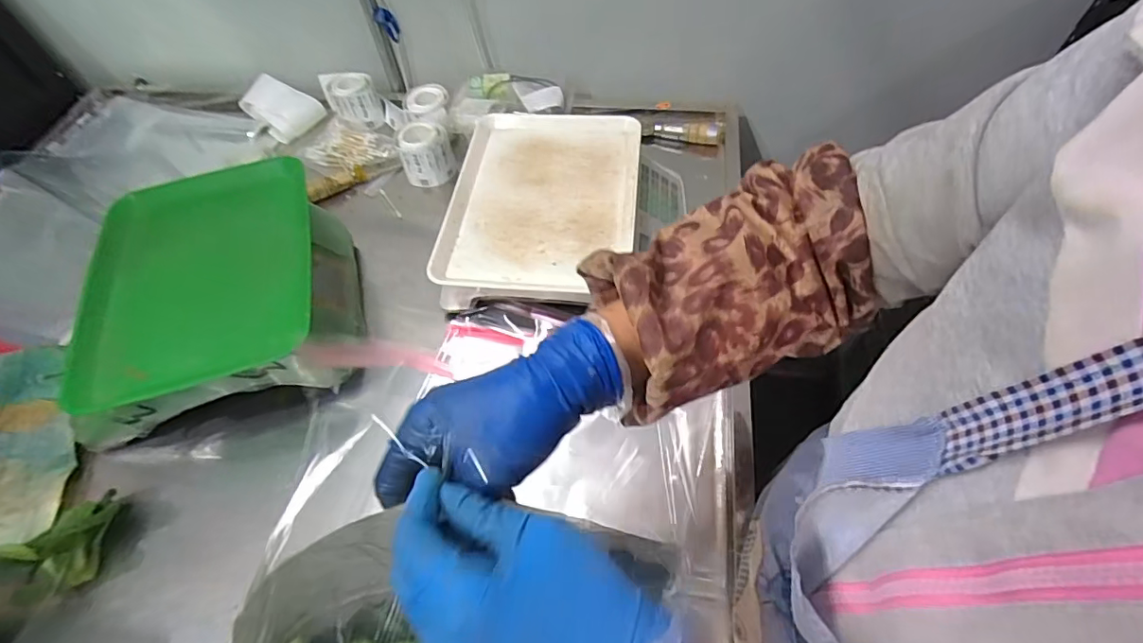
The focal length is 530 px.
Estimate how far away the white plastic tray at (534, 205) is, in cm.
62.0
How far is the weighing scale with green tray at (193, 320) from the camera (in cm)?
57.8
